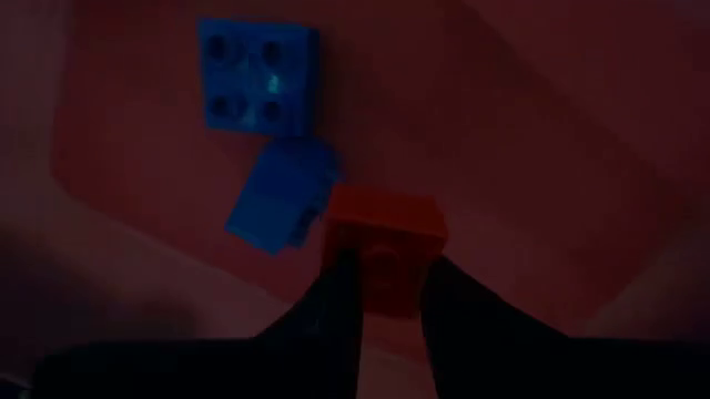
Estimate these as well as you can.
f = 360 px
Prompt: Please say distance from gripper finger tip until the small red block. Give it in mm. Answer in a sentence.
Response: The gap between the jaw tips and the small red block is about 19 mm.

